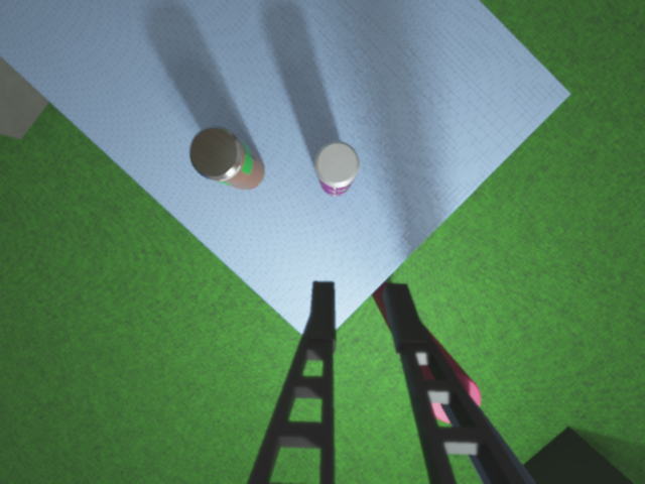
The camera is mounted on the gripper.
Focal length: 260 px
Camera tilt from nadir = 6 degrees
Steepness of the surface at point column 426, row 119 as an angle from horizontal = 0 degrees
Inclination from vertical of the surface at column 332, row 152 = 90 degrees
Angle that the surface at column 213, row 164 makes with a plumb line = 90 degrees
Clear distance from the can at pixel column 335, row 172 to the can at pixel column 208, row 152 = 0.092 m
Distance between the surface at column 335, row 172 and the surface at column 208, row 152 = 0.158 m
